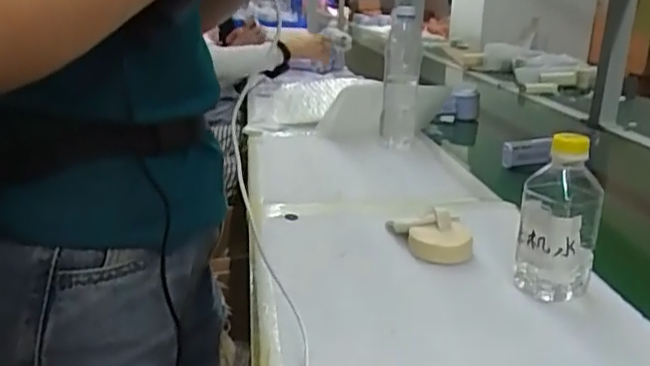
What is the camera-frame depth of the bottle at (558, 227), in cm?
54.4
